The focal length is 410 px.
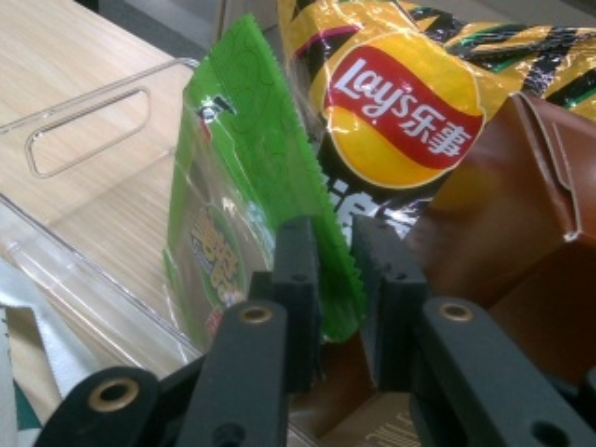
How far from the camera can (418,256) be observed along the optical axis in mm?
99

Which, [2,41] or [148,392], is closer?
[148,392]

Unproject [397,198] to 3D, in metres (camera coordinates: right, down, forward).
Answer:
(0.038, -0.009, 0.153)

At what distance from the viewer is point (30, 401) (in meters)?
0.19

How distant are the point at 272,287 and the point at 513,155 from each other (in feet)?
0.18

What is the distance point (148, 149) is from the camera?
31.8 centimetres

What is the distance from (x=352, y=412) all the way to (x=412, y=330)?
63 millimetres

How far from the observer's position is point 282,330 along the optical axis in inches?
2.51

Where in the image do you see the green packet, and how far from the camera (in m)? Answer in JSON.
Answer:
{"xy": [237, 187], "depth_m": 0.133}

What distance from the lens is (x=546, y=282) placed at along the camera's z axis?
0.07 m

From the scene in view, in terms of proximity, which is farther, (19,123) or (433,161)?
(19,123)

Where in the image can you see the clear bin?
(41, 213)

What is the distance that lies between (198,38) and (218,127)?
172.4 centimetres

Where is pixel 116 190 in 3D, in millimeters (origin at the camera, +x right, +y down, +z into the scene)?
(-128, -23, 284)

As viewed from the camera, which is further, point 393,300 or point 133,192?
point 133,192

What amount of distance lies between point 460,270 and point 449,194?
1.51 inches

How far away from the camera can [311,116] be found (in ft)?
0.50

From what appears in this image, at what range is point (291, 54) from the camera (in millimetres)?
162

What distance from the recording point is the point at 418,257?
0.10 metres
